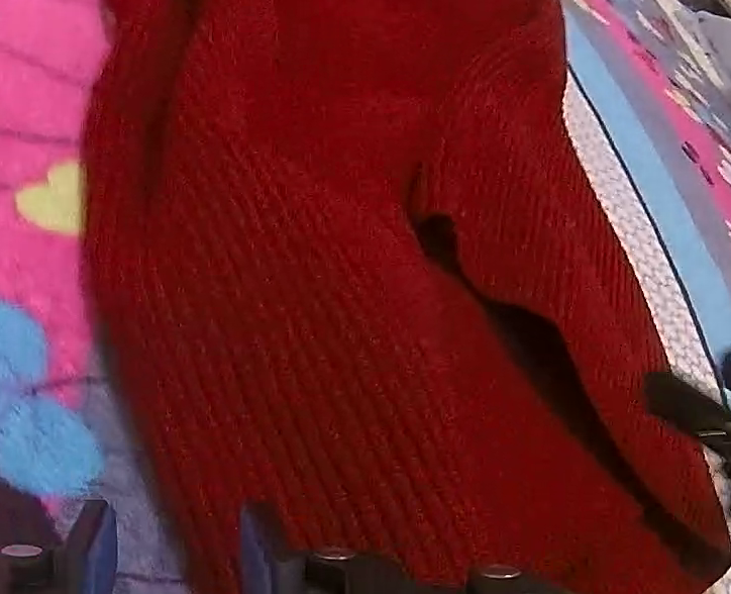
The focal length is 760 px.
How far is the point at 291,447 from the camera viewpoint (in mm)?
205

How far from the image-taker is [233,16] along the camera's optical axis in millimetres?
322

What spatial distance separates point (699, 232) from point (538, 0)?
276mm

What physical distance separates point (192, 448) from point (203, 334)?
0.110 ft

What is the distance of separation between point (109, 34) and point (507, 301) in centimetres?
22.6

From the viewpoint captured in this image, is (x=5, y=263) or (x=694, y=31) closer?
(x=5, y=263)

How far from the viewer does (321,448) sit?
205mm

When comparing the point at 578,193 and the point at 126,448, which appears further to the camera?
the point at 578,193

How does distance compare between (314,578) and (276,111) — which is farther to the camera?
(276,111)

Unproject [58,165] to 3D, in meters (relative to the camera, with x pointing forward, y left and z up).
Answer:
(0.267, 0.115, 0.052)

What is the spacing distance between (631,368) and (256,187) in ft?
0.663

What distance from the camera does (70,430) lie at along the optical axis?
20.4 centimetres

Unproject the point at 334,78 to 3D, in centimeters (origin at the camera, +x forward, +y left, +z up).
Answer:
(38.7, 1.3, 11.5)

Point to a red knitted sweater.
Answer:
(308, 187)

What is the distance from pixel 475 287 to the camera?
341mm

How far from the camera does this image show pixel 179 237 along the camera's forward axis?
0.230 meters

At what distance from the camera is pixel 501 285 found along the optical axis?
0.333 m

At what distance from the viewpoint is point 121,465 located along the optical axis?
207mm
